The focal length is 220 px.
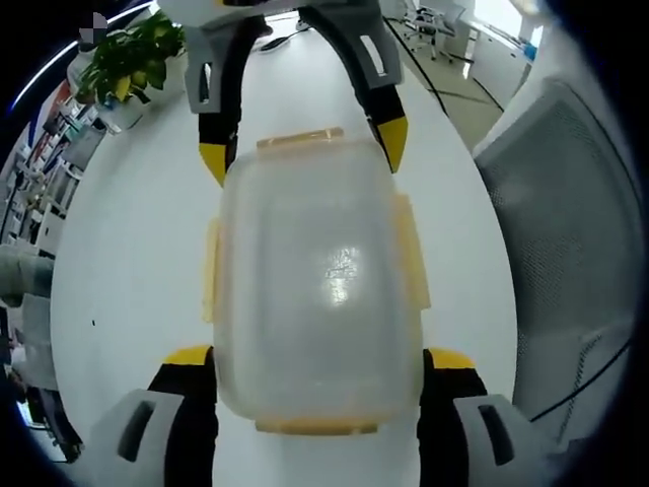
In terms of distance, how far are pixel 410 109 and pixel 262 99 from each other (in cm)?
22.9

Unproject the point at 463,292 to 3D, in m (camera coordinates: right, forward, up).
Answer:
(0.123, 0.156, -0.036)

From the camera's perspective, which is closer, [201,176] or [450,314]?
[450,314]

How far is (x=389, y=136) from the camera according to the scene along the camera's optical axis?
11.4 cm

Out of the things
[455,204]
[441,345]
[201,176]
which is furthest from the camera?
[201,176]

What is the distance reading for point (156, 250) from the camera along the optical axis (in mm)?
214

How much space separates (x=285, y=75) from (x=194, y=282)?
0.382 meters

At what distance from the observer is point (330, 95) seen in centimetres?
25.5

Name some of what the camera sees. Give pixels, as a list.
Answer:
- white table (132, 254)
- clear plastic container (319, 289)
- yellow latches (412, 254)

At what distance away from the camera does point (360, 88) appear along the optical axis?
93 millimetres

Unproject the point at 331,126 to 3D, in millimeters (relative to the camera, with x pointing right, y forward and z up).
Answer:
(10, 231, 152)

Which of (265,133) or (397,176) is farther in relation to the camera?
(265,133)

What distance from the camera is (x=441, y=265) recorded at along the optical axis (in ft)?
0.544

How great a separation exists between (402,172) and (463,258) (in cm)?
10.4

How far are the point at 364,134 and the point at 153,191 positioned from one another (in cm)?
32.0

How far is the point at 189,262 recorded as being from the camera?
20.0 cm

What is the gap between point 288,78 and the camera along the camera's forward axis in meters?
0.292

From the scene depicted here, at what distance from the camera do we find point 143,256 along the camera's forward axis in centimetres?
21.6
